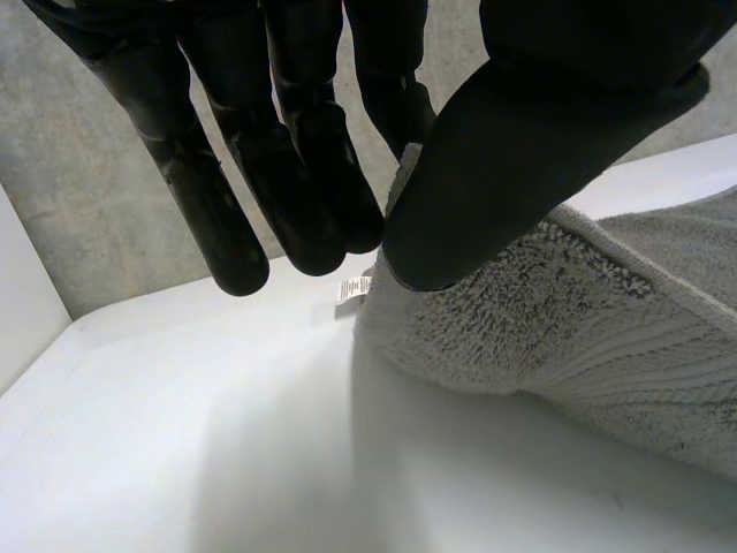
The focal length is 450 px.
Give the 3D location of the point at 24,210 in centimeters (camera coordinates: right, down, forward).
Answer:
(-43.4, -8.8, 56.3)

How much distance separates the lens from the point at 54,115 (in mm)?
537

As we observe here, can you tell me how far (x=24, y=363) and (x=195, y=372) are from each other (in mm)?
237

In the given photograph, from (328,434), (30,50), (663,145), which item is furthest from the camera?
(663,145)

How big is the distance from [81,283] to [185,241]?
0.15 metres

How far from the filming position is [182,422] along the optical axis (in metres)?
0.37

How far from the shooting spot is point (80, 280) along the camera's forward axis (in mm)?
607

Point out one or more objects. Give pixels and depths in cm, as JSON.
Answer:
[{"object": "small white label", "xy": [351, 289], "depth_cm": 50.5}]

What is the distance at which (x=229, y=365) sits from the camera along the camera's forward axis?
422mm

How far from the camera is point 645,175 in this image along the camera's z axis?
0.69 metres

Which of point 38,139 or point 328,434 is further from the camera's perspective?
point 38,139

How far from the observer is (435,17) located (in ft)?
1.96

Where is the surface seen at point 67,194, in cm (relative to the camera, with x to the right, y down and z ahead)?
(-38.4, -11.0, 56.9)

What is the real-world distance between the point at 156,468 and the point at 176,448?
1.9 centimetres

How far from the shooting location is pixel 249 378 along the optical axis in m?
0.40

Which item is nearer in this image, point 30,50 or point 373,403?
point 373,403

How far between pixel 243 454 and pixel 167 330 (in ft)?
0.77

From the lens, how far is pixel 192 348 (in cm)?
45.9
